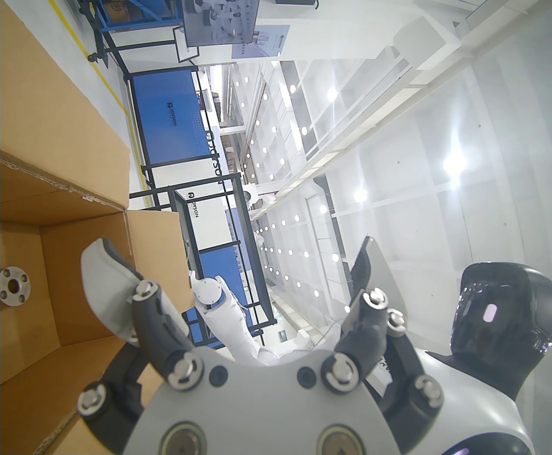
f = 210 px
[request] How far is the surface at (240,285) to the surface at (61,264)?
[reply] approximately 2.98 m
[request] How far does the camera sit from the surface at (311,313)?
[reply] approximately 6.29 m
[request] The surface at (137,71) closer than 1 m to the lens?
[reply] no
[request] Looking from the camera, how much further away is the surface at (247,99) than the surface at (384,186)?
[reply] approximately 1.26 m
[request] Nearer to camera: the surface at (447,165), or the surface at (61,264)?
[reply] the surface at (61,264)
